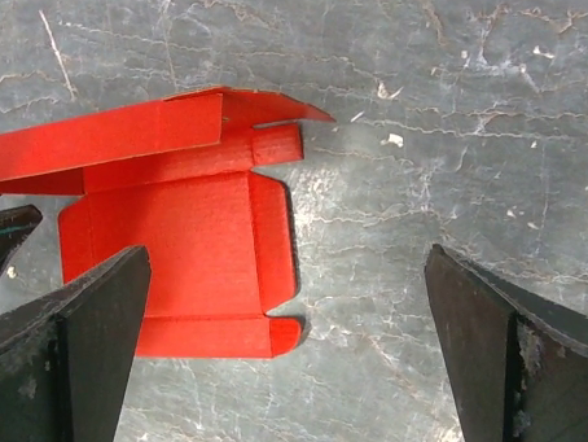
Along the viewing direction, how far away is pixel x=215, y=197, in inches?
About 11.3 in
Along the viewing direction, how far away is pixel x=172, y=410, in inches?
About 12.1 in
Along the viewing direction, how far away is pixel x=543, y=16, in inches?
About 8.8 in
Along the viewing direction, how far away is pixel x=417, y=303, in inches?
About 9.9 in
